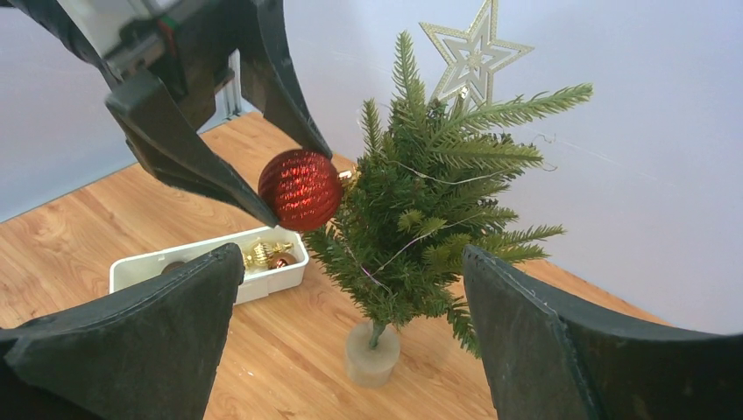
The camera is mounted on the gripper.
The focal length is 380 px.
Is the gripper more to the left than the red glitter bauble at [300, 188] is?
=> No
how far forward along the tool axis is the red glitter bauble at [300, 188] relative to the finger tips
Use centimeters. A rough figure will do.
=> Roughly 8 centimeters ahead of the tips.
